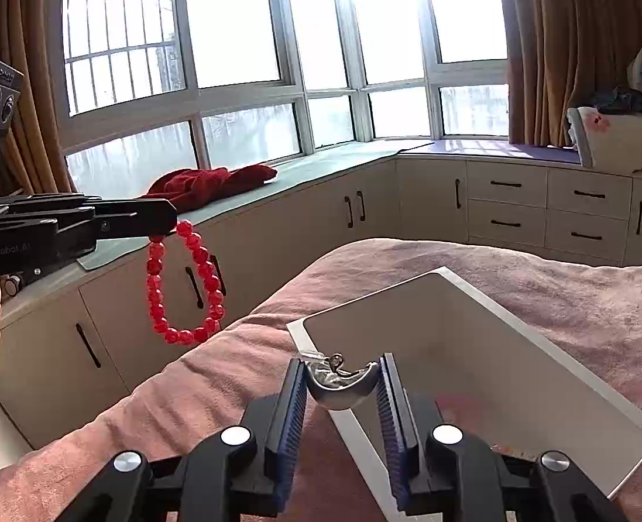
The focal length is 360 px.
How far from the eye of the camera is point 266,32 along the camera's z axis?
1.76m

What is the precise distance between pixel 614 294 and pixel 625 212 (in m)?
0.96

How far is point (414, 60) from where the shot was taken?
1967mm

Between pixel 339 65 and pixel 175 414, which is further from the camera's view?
pixel 339 65

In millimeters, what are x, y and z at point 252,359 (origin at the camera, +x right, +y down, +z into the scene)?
(-93, 130, 465)

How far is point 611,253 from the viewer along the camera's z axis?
3.512 ft

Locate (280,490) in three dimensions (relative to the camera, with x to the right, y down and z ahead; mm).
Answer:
(-10, 51, 69)

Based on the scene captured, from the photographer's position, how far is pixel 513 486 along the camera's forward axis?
0.06m

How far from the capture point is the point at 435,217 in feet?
5.26

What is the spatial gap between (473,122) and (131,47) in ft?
6.56

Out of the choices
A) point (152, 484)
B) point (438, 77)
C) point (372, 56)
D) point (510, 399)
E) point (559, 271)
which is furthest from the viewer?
point (372, 56)

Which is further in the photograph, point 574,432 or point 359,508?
point 359,508

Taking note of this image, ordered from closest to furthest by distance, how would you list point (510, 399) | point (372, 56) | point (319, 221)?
point (510, 399)
point (319, 221)
point (372, 56)

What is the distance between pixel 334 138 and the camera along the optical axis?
7.499 feet

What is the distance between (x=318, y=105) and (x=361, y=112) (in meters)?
0.36

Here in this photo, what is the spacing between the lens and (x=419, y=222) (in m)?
1.67

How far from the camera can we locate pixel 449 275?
36.6 centimetres

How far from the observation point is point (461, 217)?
1513mm

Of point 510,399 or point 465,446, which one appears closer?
point 465,446

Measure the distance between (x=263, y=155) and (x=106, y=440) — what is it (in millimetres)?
1749

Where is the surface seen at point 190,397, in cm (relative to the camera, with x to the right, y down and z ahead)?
(-17.0, 17.3, 41.8)

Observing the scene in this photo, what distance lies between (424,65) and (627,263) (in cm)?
157.9

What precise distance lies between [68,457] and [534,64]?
2113mm
